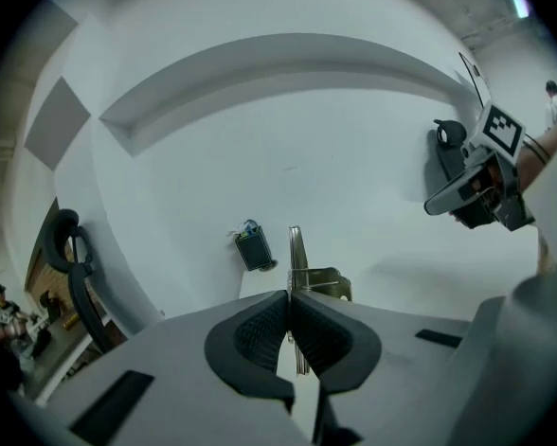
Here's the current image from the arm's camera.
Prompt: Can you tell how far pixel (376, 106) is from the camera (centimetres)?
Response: 49.4

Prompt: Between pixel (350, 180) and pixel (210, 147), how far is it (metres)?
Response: 0.574

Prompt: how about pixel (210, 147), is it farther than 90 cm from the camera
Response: No

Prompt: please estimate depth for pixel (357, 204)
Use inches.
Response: 23.0

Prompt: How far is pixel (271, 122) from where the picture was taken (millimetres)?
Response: 479

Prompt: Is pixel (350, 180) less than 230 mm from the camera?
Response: No

